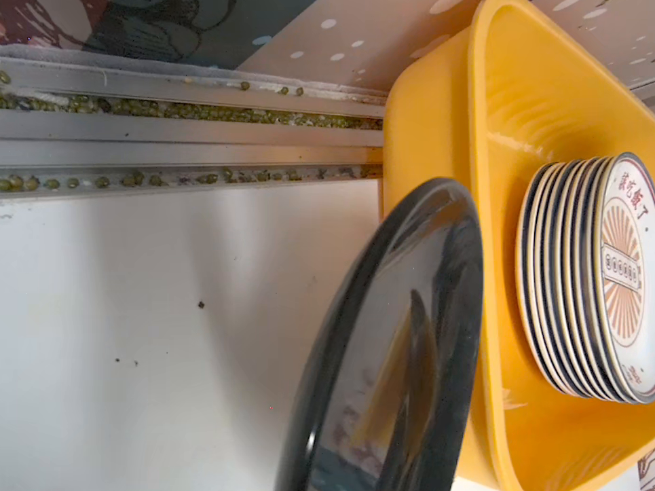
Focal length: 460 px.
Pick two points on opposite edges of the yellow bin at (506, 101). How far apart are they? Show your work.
Physical size ≈ 25.8 cm
Edges: (477, 8), (611, 478)
Apparent size = √((611 − 477)² + (478 − 8)²) = 489 px
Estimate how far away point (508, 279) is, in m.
0.351
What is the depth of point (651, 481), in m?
0.549
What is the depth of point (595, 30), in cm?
31.4
